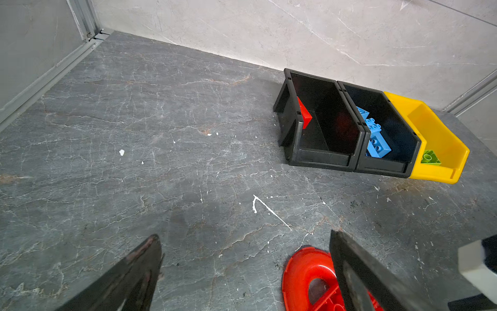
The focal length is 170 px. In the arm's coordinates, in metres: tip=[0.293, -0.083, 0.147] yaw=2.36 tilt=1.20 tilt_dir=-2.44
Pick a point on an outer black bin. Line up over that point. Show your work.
Outer black bin: at (330, 128)
Going straight down, the gripper lands at: (220, 281)
Error right in the picture ≈ 0.200 m
Error up in the picture ≈ 0.239 m
Picture right, in the arm's axes = (cos(yaw), sin(yaw)) = (cos(2.36), sin(2.36)) = (-0.710, 0.704)
Picture up, in the arm's axes = (-sin(yaw), cos(yaw)) = (-0.704, -0.710)
Move = error right × picture right + error up × picture up = 0.200 × (-0.710, 0.704) + 0.239 × (-0.704, -0.710) = (-0.310, -0.029) m
New position = tip + move = (0.293, -0.083) + (-0.310, -0.029) = (-0.017, -0.112) m
Distance to move = √((-0.310)² + (-0.029)²) = 0.311 m
Lined up to begin with (within 0.02 m)? 0.311 ≥ 0.02, so no
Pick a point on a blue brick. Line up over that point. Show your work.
Blue brick: at (375, 127)
Going straight down, the gripper lands at: (220, 281)
Error right in the picture ≈ 0.272 m
Error up in the picture ≈ 0.225 m
Picture right, in the arm's axes = (cos(yaw), sin(yaw)) = (cos(2.36), sin(2.36)) = (-0.710, 0.704)
Picture up, in the arm's axes = (-sin(yaw), cos(yaw)) = (-0.704, -0.710)
Move = error right × picture right + error up × picture up = 0.272 × (-0.710, 0.704) + 0.225 × (-0.704, -0.710) = (-0.352, 0.032) m
New position = tip + move = (0.293, -0.083) + (-0.352, 0.032) = (-0.059, -0.051) m
Distance to move = √((-0.352)² + 0.032²) = 0.353 m
Lined up to begin with (within 0.02 m)? 0.353 ≥ 0.02, so no
